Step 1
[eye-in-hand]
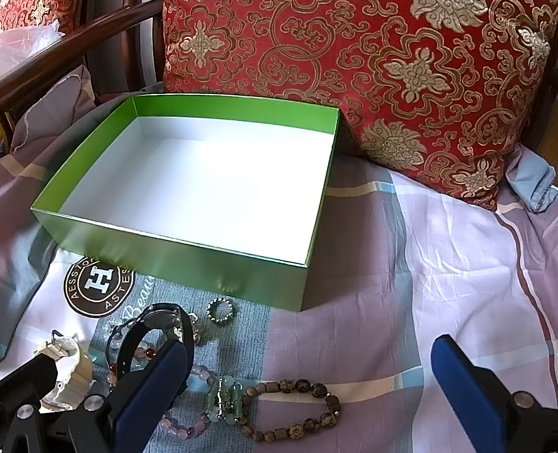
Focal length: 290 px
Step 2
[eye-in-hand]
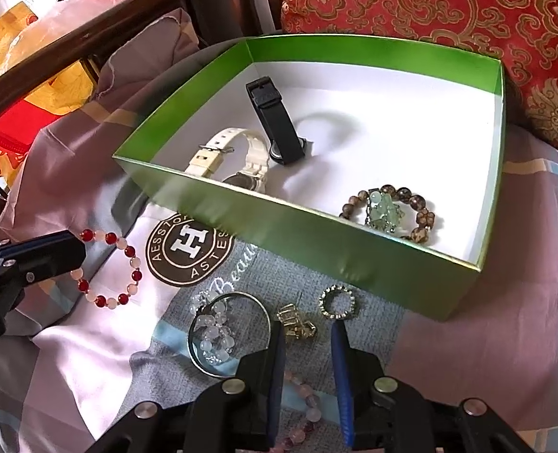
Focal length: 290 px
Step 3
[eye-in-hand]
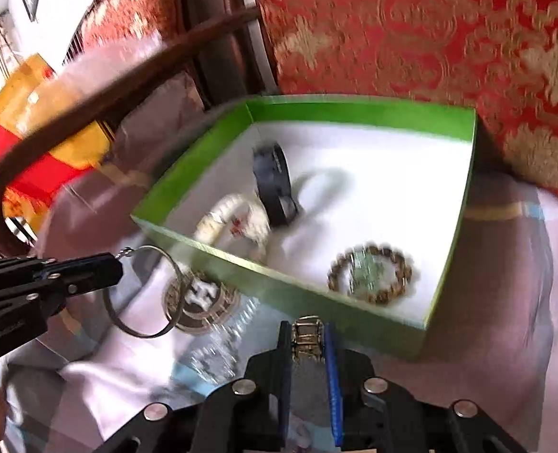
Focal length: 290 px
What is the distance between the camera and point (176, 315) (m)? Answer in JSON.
{"value_m": 0.259}
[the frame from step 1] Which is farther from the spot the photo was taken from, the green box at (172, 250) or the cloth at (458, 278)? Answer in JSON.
{"value": "cloth"}
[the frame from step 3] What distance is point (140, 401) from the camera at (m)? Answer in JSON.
{"value_m": 0.206}
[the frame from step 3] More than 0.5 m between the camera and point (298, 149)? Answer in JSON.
{"value": false}
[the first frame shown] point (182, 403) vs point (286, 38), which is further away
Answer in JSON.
{"value": "point (286, 38)"}
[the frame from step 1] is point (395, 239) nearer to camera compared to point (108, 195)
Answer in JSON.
{"value": true}
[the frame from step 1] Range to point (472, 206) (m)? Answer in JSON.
{"value_m": 0.312}
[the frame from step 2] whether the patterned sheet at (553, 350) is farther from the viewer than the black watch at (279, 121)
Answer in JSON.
{"value": false}
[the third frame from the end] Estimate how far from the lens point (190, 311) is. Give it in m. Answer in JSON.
{"value_m": 0.235}
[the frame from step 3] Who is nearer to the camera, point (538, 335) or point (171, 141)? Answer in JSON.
{"value": "point (538, 335)"}
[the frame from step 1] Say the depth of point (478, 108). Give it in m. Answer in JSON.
{"value_m": 0.222}
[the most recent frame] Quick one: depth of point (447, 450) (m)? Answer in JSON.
{"value_m": 0.048}
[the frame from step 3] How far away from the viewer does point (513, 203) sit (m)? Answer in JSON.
{"value_m": 0.203}
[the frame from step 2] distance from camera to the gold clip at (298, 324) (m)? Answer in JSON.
{"value_m": 0.171}
